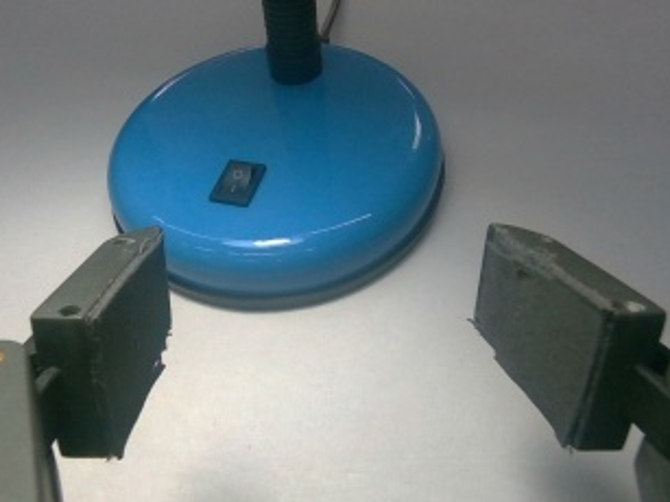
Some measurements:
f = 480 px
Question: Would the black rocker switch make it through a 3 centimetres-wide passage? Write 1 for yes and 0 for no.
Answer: 1

